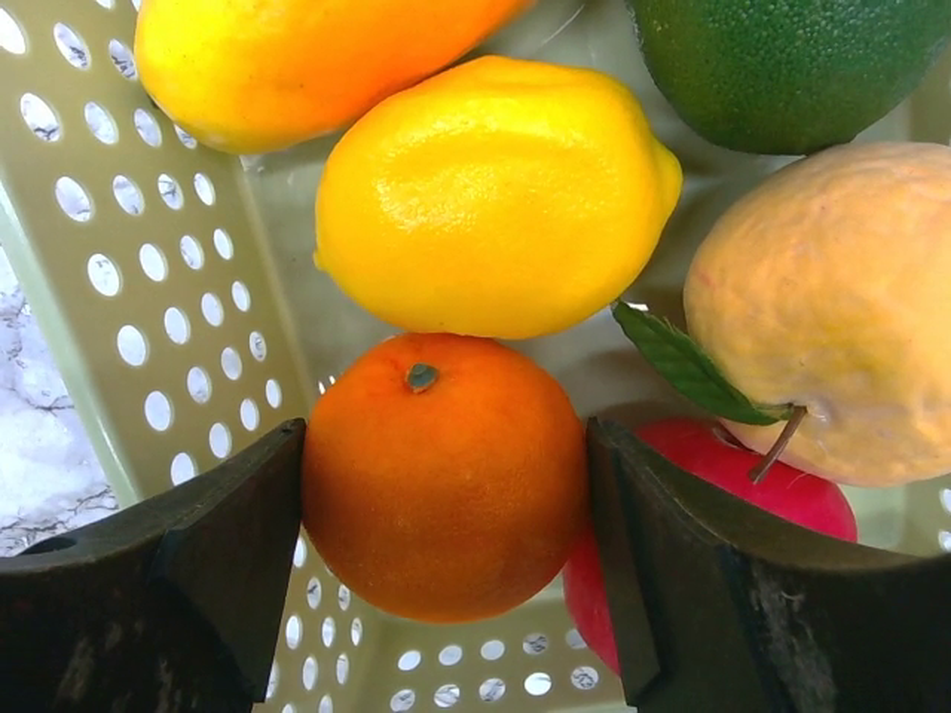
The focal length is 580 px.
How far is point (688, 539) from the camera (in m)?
0.08
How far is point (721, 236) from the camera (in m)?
0.13
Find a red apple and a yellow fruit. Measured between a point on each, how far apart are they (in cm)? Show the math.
Red apple: at (791, 493), depth ≈ 13.3 cm
Yellow fruit: at (497, 201), depth ≈ 11.5 cm
Difference across the image ≈ 9.2 cm
Depth difference = 13.3 - 11.5 = 1.8 cm
Straight-line distance = √(difference across the image² + depth difference²) = √(9.2² + 1.8²) = 9.4 cm
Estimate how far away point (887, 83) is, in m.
0.11
